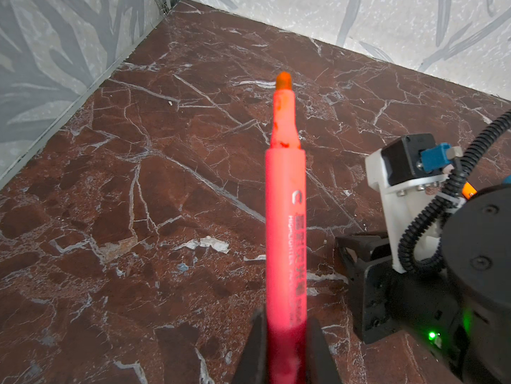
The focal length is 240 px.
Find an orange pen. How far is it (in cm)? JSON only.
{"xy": [285, 155], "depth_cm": 7.9}
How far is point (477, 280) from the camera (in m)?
0.090
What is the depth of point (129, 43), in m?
0.463
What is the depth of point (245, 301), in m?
0.238
